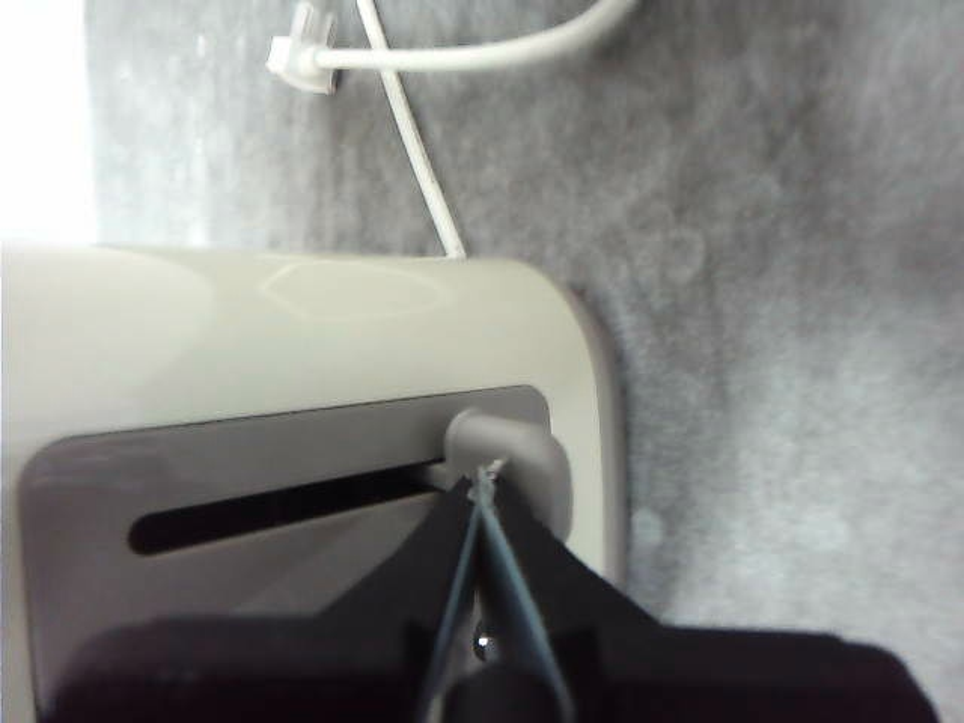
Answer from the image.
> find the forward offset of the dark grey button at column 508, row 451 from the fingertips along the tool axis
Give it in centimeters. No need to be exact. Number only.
1
